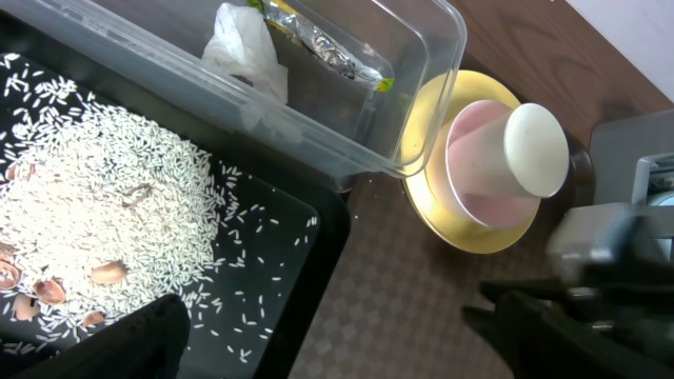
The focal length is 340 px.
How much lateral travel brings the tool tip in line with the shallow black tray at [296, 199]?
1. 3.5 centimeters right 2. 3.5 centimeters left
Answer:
2.
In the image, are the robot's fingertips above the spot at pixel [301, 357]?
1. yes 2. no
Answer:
1.
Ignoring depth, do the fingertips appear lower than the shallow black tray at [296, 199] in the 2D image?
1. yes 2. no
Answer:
1.
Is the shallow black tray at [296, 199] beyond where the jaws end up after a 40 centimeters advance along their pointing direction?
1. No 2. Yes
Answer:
1.
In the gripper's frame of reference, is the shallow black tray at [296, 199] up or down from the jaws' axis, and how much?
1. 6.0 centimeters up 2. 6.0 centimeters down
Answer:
2.
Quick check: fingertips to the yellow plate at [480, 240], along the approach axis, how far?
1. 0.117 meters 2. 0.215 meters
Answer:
2.
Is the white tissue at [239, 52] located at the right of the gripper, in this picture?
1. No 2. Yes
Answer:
1.
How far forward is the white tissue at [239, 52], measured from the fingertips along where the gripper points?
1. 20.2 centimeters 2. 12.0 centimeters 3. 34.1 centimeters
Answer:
1.
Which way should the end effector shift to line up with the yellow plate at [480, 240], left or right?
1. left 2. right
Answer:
2.
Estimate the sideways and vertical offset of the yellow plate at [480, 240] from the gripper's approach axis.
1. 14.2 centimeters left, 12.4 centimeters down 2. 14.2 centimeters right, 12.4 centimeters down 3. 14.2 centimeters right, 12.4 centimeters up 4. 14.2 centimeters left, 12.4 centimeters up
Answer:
2.
